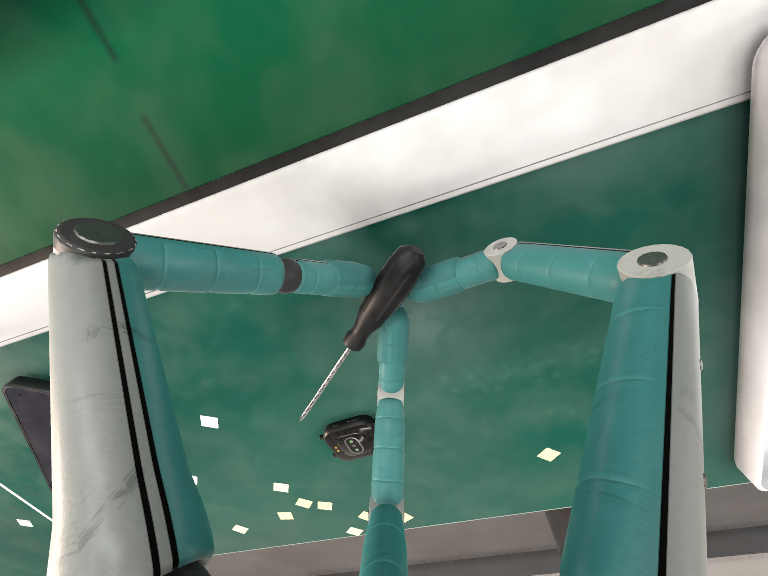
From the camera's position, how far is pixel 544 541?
5.570ft

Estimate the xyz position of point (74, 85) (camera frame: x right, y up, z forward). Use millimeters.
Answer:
(-149, 97, 152)

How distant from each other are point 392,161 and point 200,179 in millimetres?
104

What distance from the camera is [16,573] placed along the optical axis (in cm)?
40.2

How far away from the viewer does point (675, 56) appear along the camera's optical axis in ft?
0.44

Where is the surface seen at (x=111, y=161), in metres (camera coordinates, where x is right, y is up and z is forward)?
(-0.144, 0.067, 0.168)

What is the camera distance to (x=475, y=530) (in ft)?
5.50

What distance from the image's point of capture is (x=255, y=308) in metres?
0.20

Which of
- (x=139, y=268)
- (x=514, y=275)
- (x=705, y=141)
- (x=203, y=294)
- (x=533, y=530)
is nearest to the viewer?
(x=139, y=268)

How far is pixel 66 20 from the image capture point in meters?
0.14

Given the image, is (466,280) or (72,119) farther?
(72,119)

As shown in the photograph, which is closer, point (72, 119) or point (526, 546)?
point (72, 119)

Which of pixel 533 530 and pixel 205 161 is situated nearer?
pixel 205 161

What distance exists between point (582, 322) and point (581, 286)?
12.6 centimetres

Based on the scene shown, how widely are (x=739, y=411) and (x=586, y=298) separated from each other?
14.6 cm

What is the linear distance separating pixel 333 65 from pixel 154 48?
0.268 feet

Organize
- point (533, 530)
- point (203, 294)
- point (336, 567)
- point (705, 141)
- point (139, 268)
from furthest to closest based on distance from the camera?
point (336, 567)
point (533, 530)
point (203, 294)
point (705, 141)
point (139, 268)

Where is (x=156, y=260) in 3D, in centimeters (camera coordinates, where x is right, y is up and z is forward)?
(-5.7, 0.7, 8.0)

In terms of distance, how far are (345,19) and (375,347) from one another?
173 mm

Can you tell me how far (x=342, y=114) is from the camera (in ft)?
0.50

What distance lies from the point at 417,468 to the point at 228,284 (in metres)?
0.24

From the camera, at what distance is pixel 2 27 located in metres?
0.14

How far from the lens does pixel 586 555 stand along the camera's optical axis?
0.04 metres
